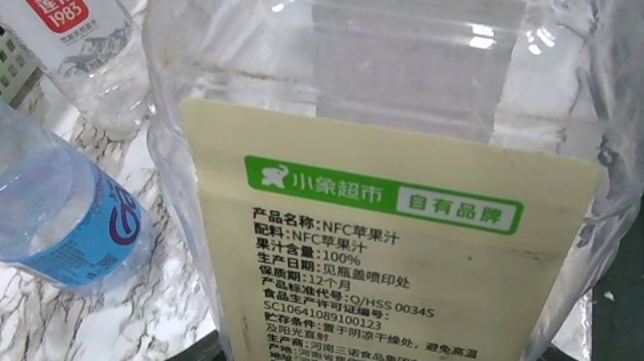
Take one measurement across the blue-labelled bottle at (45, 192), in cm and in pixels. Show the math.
True size ≈ 6.1 cm
Endpoints: (4, 262), (73, 148)
Size in the image = √((73 - 4)² + (262 - 148)²) = 133 px
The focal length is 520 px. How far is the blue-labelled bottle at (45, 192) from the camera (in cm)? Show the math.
Distance from the camera = focal length × true size / size in the image = 520 × 6.1 / 133 = 23.8 cm
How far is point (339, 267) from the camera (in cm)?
7.9
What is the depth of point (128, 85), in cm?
33.8
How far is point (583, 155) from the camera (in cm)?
6.4
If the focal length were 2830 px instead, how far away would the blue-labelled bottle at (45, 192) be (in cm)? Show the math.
Distance from the camera = focal length × true size / size in the image = 2830 × 6.1 / 133 = 129.8 cm
